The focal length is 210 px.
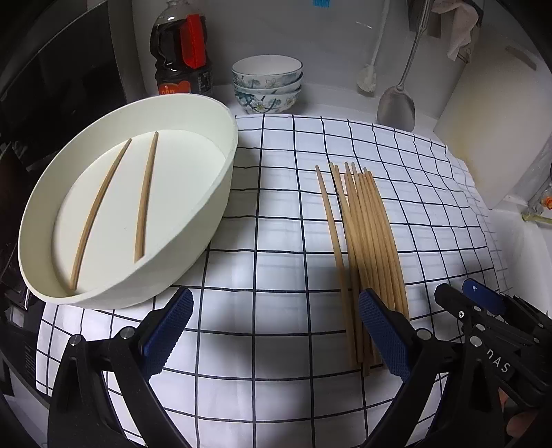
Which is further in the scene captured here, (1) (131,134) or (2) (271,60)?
(2) (271,60)

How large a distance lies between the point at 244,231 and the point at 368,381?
187 mm

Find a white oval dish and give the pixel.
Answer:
(221,193)

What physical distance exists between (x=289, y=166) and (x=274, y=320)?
0.187m

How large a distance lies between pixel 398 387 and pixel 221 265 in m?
0.208

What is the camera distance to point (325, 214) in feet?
0.754

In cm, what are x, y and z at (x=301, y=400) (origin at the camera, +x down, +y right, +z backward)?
(13.7, 2.1, -13.0)

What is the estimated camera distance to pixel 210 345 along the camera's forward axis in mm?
150

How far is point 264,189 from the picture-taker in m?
0.241

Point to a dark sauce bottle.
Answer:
[181, 59]

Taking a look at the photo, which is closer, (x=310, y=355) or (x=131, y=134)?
(x=310, y=355)

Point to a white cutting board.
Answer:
(500, 121)

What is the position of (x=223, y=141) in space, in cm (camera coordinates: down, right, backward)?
(-10.3, -6.1, -22.5)

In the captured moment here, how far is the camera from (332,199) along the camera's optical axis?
24.3 centimetres

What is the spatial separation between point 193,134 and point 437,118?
0.591 metres

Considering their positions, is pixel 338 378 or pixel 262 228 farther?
pixel 262 228

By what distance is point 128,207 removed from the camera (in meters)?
0.187

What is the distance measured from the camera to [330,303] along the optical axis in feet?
0.585

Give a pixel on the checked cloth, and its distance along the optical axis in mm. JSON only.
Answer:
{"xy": [276, 214], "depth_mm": 224}

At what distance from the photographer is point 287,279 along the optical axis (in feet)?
0.617

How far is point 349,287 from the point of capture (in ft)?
0.613

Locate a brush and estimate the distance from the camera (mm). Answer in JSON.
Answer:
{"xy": [371, 79], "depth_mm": 321}

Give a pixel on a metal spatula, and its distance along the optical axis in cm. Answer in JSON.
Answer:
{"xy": [397, 103], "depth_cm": 29.7}
